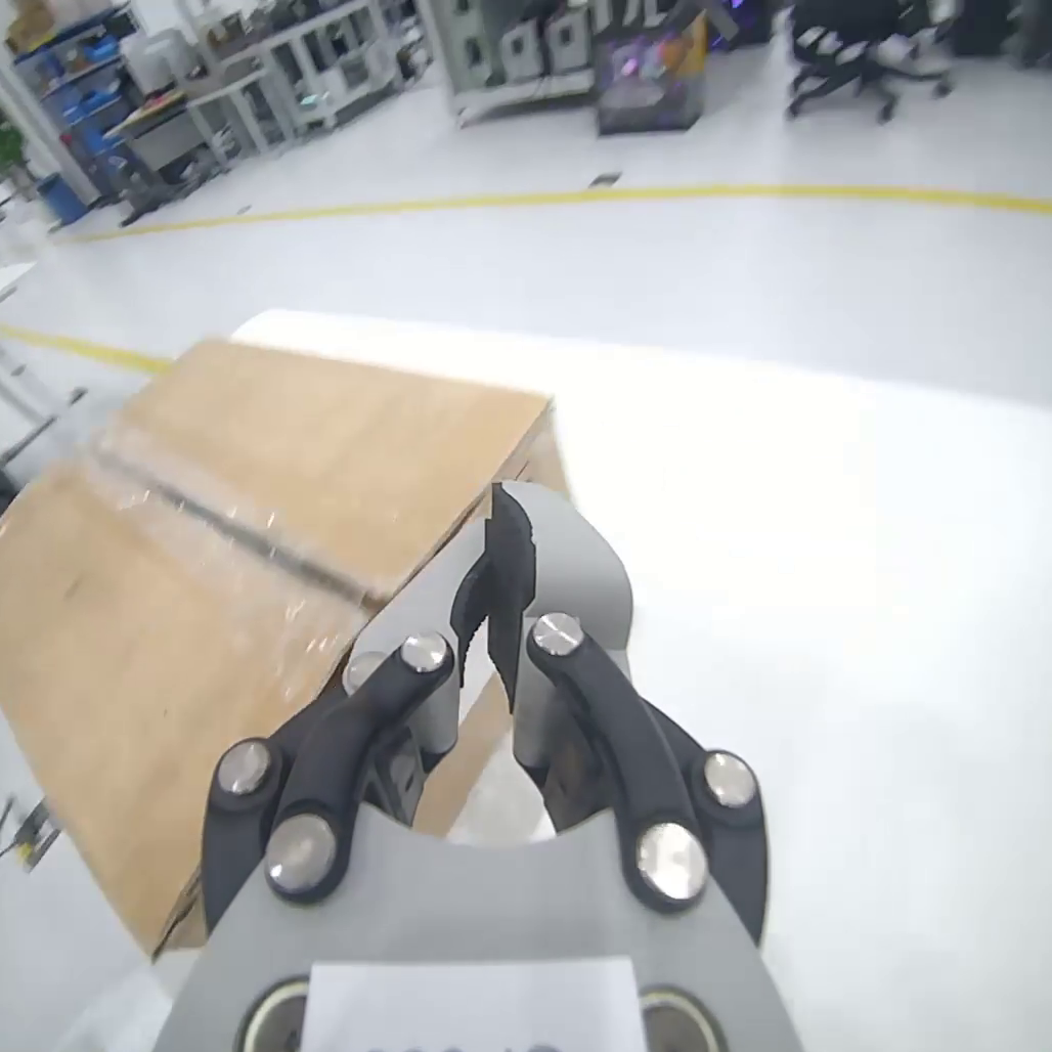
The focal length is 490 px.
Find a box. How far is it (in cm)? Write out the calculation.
Pixel: (181, 583)
Edges: (36, 775), (399, 372)
Size in the image = √((399 - 36)² + (775 - 372)²) = 542 px
True size ≈ 23.4 cm
Distance = focal length × true size / size in the image = 490 × 23.4 / 542 = 21.2 cm
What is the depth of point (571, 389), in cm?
46.3
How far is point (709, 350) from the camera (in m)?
1.330
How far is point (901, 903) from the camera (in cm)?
20.3
